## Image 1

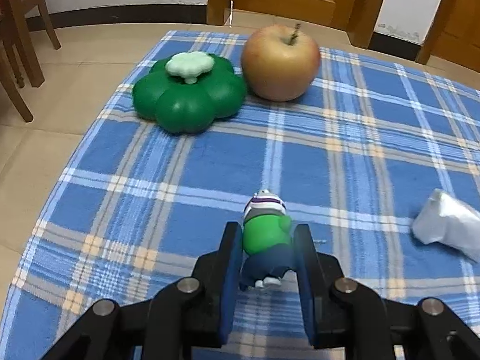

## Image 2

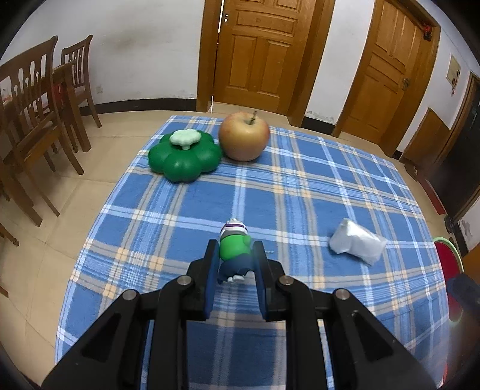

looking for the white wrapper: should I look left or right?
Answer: right
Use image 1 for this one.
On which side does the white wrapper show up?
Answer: right
